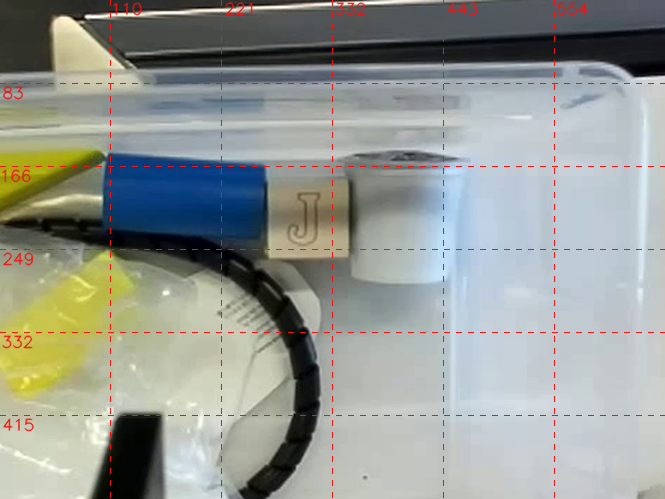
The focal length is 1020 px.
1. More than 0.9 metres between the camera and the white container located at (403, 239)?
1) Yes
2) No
2
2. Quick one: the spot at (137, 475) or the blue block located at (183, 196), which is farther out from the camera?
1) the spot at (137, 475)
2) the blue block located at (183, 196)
2
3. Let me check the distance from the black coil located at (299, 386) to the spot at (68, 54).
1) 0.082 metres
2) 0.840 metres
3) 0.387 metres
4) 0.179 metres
4
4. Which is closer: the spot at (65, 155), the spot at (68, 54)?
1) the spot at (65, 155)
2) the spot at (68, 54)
1
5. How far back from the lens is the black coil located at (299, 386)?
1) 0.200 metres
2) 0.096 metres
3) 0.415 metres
3
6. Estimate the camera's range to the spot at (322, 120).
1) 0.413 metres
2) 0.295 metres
1
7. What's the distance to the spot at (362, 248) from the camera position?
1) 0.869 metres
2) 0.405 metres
2
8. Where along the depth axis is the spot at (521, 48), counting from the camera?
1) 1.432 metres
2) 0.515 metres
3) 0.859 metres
2
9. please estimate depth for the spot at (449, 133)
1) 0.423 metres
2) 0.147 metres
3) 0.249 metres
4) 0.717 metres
1
